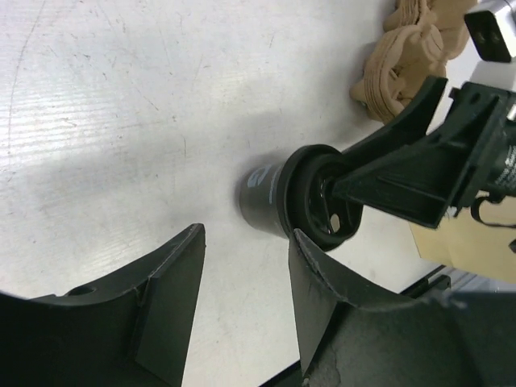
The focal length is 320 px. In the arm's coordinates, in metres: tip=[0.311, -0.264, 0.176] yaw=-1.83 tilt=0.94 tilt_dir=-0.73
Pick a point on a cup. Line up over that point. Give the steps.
Cup: pixel (264, 201)
Spot straight below the gripper: (157, 202)
Offset right in the image: about 0.070 m
Offset up in the image: about 0.004 m
Image right, in the arm's axes = (cos(yaw), sin(yaw)) = (cos(-1.83), sin(-1.83)) = (-0.256, -0.967)
Image up, in the arm's axes = (-sin(yaw), cos(yaw)) = (0.967, -0.256)
Move = offset right * image right + offset up * image up = 0.070 * (-0.256, -0.967) + 0.004 * (0.967, -0.256) = (-0.014, -0.069) m
Goal = tip + move = (0.311, -0.264) + (-0.014, -0.069) = (0.297, -0.333) m
Length of the move = sqrt((-0.014)^2 + (-0.069)^2) = 0.070 m
Lined up before the move (within 0.02 m)? 0.070 >= 0.02, so no
